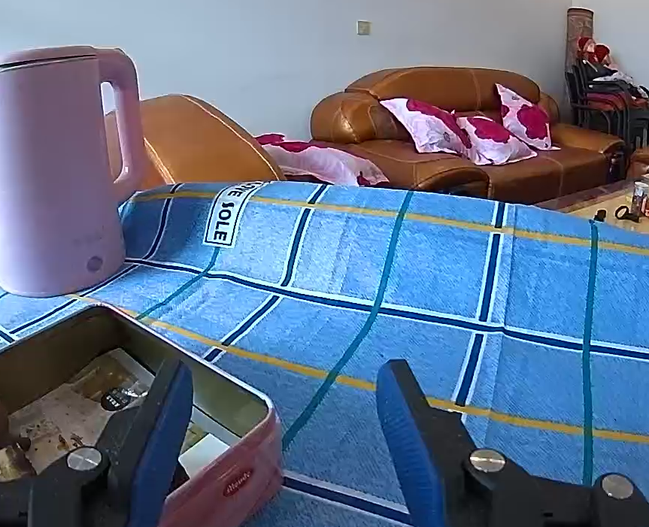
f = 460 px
The cloth-covered table located at x=577, y=334 is at a depth of 0.284m.
From the lens, the spot at pixel x=80, y=522 is about 0.062m away.
Of the spot at pixel x=173, y=164 and the spot at pixel x=607, y=98, the more distant from the viewpoint is the spot at pixel x=607, y=98.
The spot at pixel x=478, y=492 sits 0.077m from the camera.
Seen from the camera, the spot at pixel x=334, y=302 lies at a depth of 0.348m.
